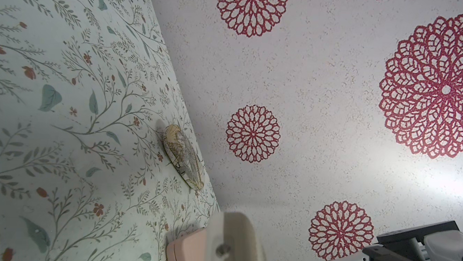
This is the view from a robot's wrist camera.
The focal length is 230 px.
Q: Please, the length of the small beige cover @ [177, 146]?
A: 148 mm.
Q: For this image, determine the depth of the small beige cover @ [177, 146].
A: 445 mm.
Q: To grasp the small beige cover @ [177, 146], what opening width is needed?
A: 51 mm.
